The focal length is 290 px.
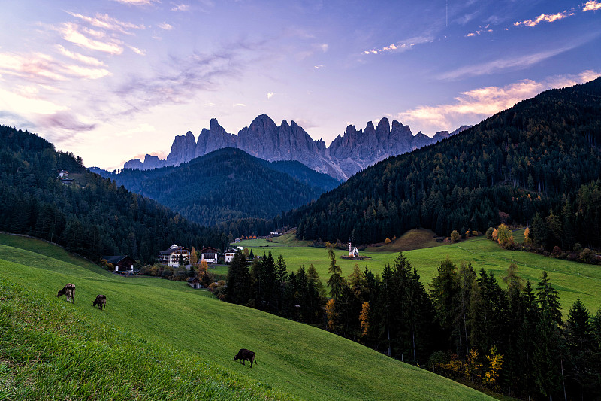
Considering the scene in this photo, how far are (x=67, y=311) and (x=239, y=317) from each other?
34007mm

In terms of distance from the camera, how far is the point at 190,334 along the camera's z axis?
29375 millimetres

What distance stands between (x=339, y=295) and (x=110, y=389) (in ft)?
214

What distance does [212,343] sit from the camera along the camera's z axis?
2930cm

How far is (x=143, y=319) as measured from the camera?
29.0 m

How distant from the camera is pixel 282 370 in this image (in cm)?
2884

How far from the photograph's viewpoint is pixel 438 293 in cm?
5672

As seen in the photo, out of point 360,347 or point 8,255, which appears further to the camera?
point 8,255

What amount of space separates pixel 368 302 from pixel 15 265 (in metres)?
57.5

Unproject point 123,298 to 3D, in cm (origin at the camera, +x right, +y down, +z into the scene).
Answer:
(-2039, 1126, 3366)

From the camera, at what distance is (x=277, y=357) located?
33.7 meters

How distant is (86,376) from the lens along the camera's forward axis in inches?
219

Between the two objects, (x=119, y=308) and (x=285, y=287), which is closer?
(x=119, y=308)

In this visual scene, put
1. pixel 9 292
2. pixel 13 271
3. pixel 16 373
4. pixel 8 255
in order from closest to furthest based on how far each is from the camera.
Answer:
pixel 16 373
pixel 9 292
pixel 13 271
pixel 8 255

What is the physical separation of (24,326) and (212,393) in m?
4.97

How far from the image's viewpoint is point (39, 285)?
80.9 feet

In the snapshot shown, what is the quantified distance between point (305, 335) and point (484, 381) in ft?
98.3

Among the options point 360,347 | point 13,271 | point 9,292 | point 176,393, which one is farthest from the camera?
point 360,347

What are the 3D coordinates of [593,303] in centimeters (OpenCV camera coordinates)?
(5994, 2108, 5981)

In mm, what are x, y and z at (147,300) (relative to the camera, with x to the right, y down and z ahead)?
(-19502, 12746, 37250)

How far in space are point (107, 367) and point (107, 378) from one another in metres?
0.64

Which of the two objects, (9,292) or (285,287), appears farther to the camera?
(285,287)

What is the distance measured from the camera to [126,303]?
105 feet
